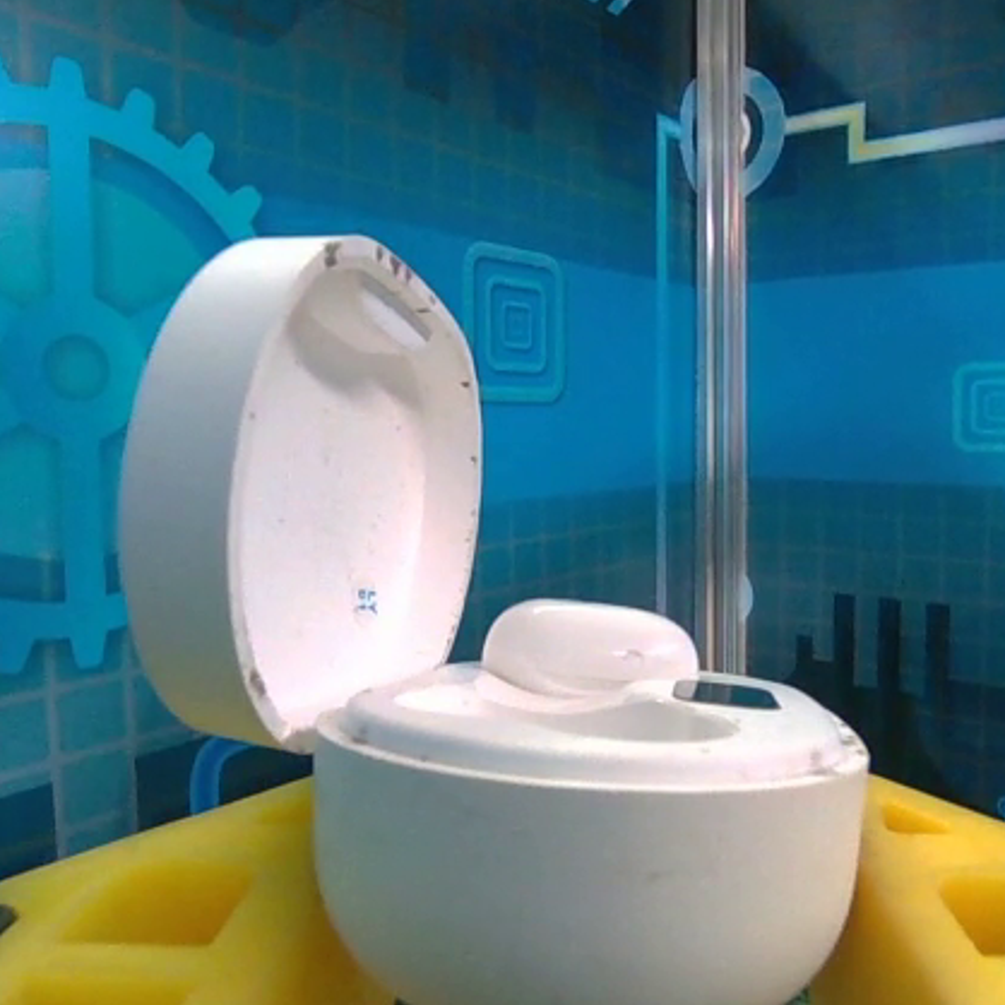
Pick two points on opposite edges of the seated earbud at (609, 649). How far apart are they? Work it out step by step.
Actual span ~ 2.1 cm
Endpoints: (484, 649), (693, 649)
Span in the image = 693 - 484 = 209 px
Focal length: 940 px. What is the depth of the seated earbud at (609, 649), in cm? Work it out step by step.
Depth = focal length * actual span / span in the image = 940 * 2.1 / 209 = 9.4 cm
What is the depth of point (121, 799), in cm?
47.2
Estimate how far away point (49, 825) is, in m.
0.443
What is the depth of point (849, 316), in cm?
85.6
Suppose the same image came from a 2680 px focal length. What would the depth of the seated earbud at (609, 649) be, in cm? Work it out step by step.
Depth = focal length * actual span / span in the image = 2680 * 2.1 / 209 = 26.9 cm
